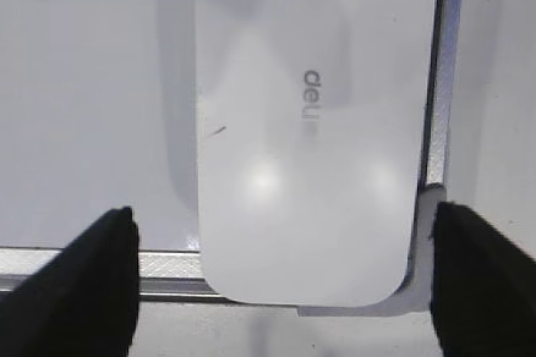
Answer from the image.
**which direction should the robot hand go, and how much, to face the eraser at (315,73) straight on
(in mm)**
Right 10 millimetres; up 19 millimetres.

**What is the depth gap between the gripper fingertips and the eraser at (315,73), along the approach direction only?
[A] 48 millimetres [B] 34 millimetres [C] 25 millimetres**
[A]

